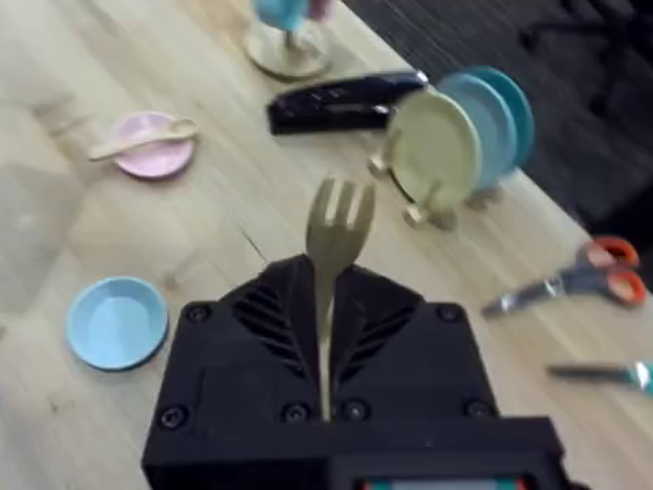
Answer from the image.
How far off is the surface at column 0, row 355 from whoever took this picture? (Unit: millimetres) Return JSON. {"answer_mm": 395}
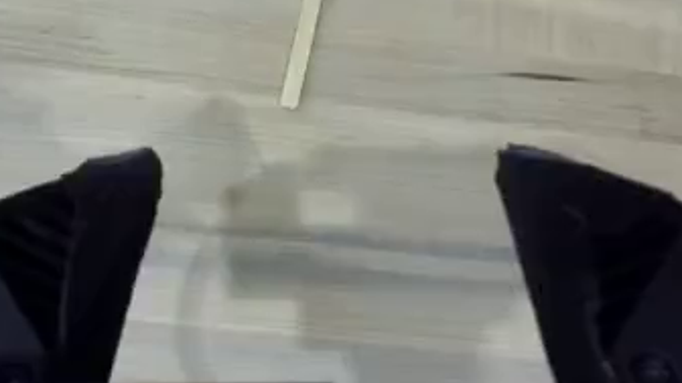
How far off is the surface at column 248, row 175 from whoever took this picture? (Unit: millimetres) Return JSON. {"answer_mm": 460}
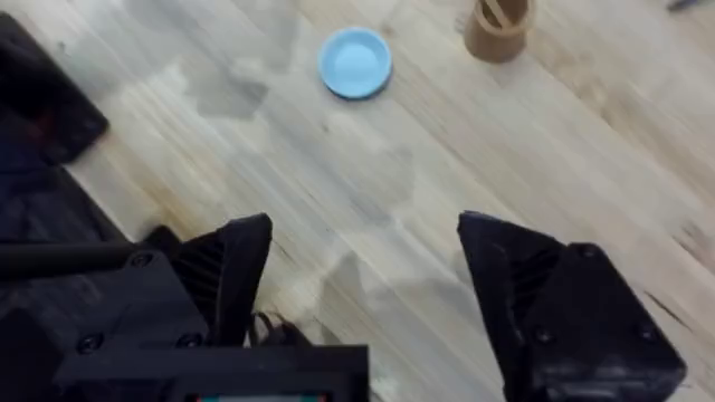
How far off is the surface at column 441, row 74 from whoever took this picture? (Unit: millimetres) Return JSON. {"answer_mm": 445}
